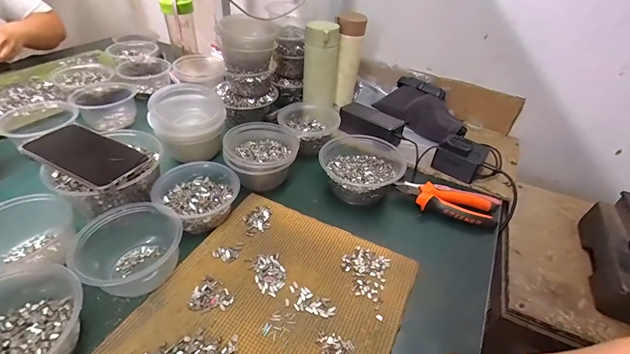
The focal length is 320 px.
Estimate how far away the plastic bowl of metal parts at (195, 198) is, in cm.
46.4
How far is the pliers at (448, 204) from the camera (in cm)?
51.6
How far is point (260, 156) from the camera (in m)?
0.49
